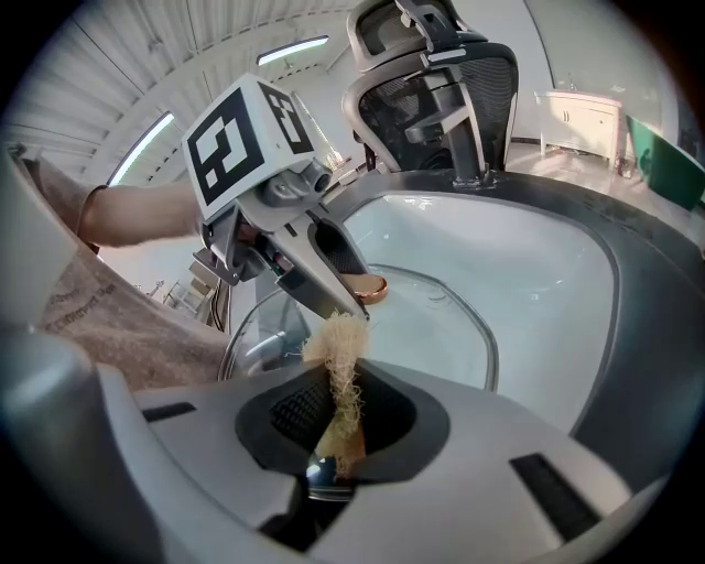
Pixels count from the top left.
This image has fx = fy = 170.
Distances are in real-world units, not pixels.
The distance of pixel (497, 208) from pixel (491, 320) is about 16.4cm.
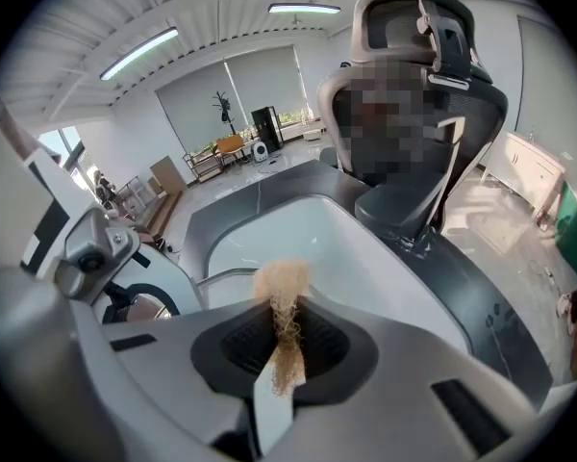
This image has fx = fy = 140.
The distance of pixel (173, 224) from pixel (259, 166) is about 195.3cm.
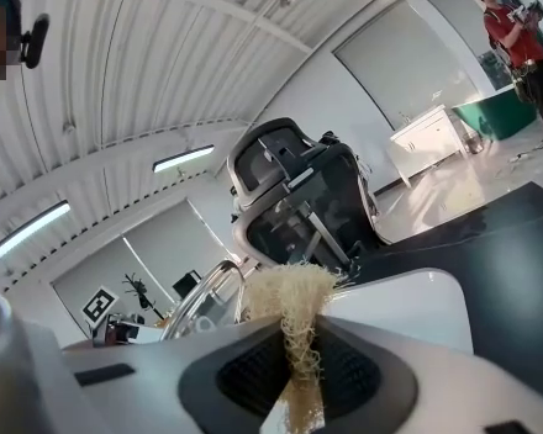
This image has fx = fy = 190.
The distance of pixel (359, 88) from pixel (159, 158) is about 345.6cm.
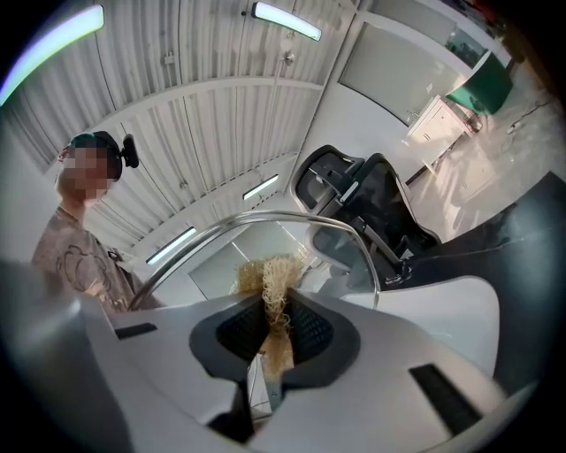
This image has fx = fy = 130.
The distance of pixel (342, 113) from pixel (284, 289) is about 349.3cm.
